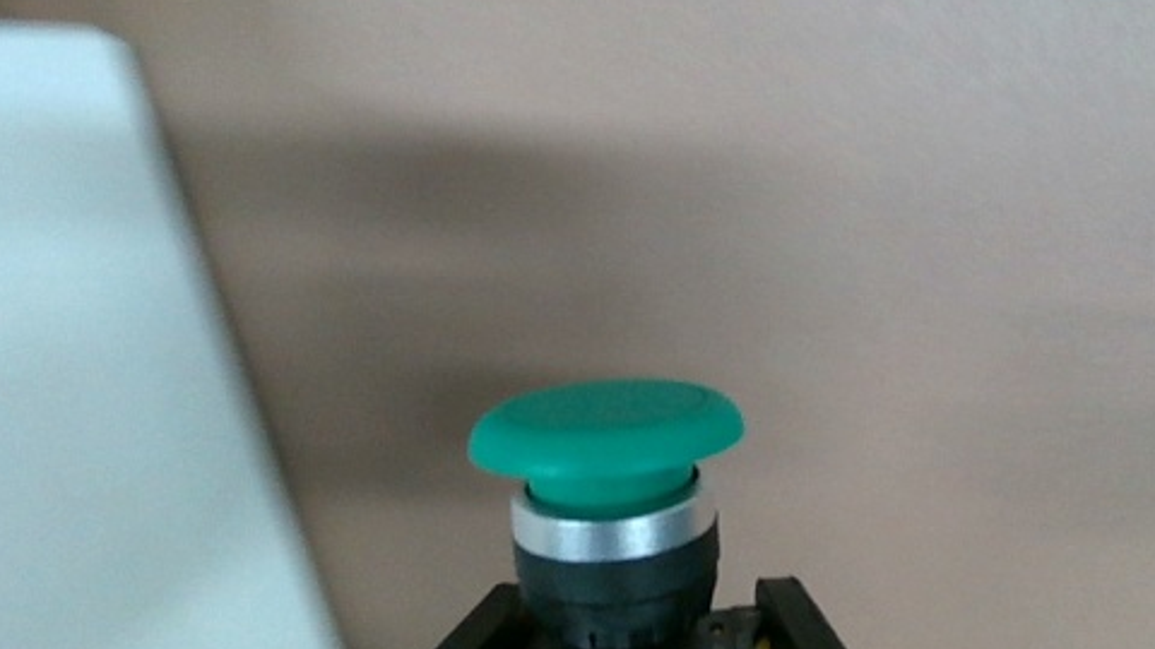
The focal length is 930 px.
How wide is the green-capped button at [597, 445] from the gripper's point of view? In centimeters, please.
3.6 centimeters.

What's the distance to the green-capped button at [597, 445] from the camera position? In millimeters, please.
125 millimeters.

